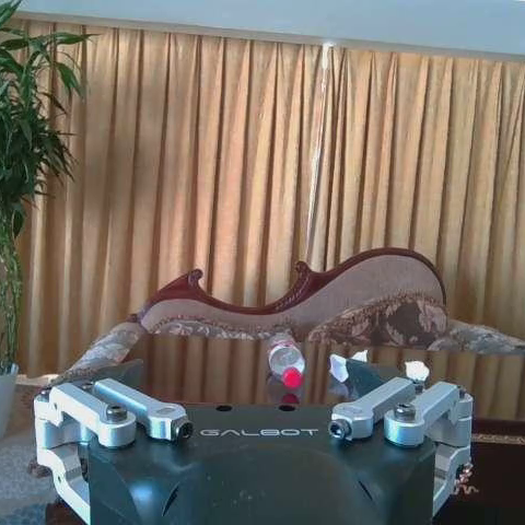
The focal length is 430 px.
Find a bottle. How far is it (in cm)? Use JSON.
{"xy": [286, 361], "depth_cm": 83.2}
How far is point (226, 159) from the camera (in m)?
2.791
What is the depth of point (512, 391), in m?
0.843
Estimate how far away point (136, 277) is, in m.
2.831
